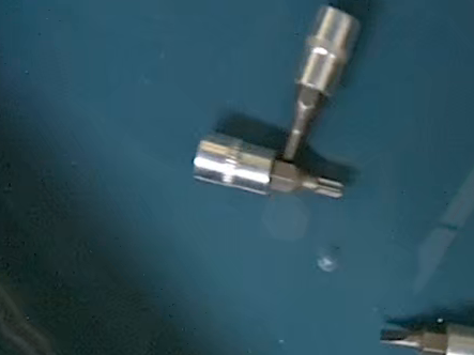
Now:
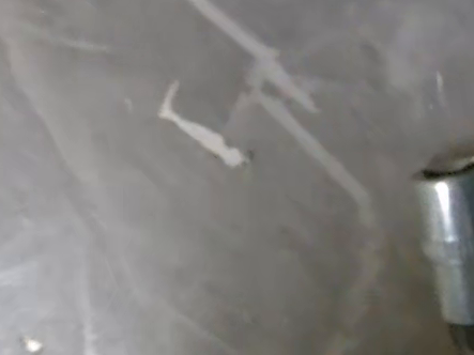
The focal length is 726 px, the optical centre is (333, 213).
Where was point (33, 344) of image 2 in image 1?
out of view
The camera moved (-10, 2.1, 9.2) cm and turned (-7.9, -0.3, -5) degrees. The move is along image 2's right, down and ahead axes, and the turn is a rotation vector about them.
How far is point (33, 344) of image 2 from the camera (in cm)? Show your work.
Same point in image 1: out of view, so can't triangulate
Depth by eye ≈ 10.5 cm
